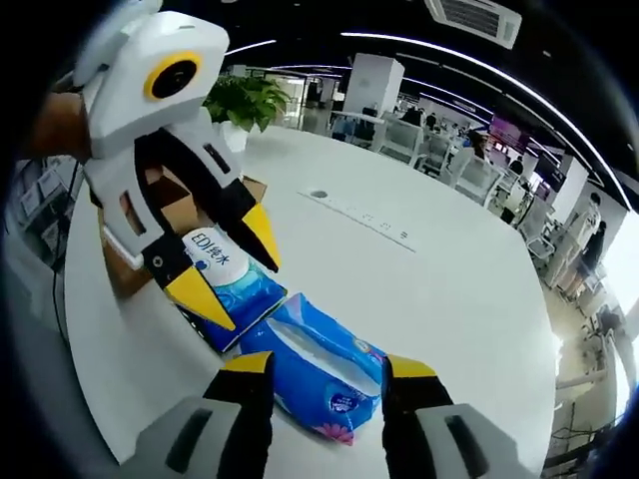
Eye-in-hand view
How far off is the table seen at 428,268 from whoever took this picture (centimetres)? Tell me briefly.
Answer: I'd say 35.2 cm.
Looking at this photo, what's the depth of the brown shoe box seen at 171,195 (centimetres)? Tell me briefly.
Answer: Its depth is about 29.5 cm.
Using depth, how far is the table seen at 428,268 from the brown shoe box seen at 171,195 (centimetres)? Tell me briefly.
Answer: I'd say 49.2 cm.
What depth would a depth sensor at the camera report for the blue pack seen at 320,361 (centimetres)? Tell me briefly.
Answer: Its depth is about 15.4 cm.
How big is the depth gap between the flush power strip seen at 365,216 and the surface at 223,252 (centimetres)? Tell me briefly.
Answer: Around 23.2 cm deeper.
how far away is the potted plant seen at 245,99 from the camera in this shot
(in centimetres) Tell me briefly.
Answer: Around 49.0 cm.
